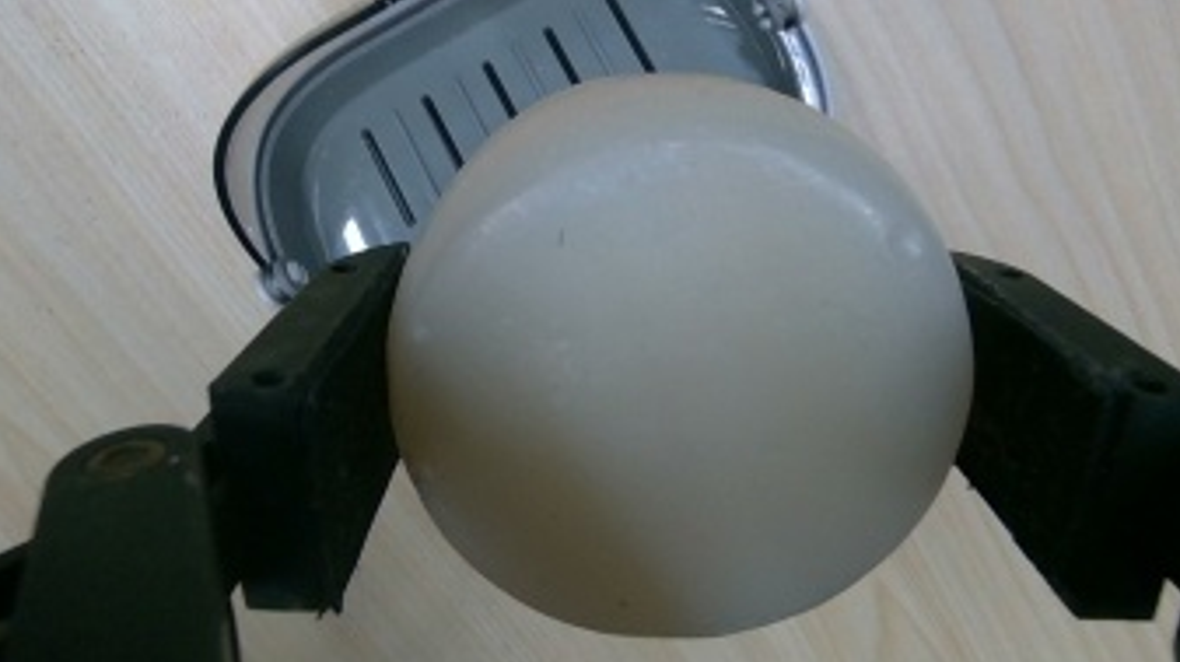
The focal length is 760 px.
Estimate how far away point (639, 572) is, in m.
0.08
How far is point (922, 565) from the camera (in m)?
0.26
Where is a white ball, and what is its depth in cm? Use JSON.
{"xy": [677, 345], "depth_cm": 7.6}
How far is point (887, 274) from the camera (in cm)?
7.6
